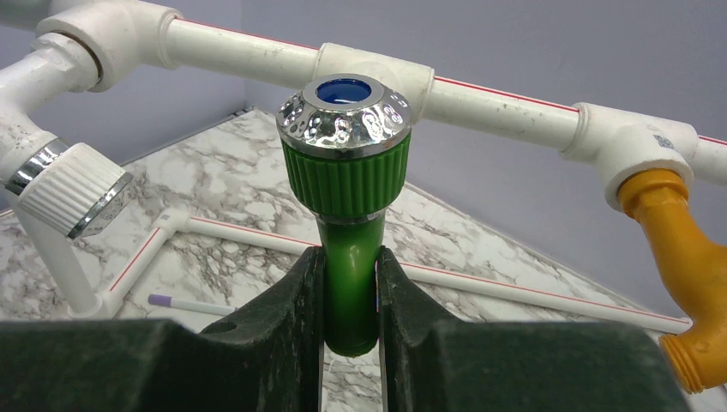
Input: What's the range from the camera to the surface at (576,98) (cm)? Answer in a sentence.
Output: From the lens, the surface at (576,98) is about 54.4 centimetres away.
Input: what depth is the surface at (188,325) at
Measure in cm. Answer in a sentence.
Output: The z-distance from the camera to the surface at (188,325) is 48.0 centimetres.
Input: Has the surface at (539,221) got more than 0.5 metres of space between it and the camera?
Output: Yes.
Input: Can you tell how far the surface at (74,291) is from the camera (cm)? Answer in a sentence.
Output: Seen from the camera, the surface at (74,291) lies at a depth of 39.6 centimetres.
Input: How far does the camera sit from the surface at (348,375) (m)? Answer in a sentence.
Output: The surface at (348,375) has a depth from the camera of 0.468 metres.
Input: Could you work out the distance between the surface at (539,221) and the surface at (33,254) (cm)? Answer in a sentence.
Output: Measured in 3D, the distance from the surface at (539,221) to the surface at (33,254) is 80.2 centimetres.
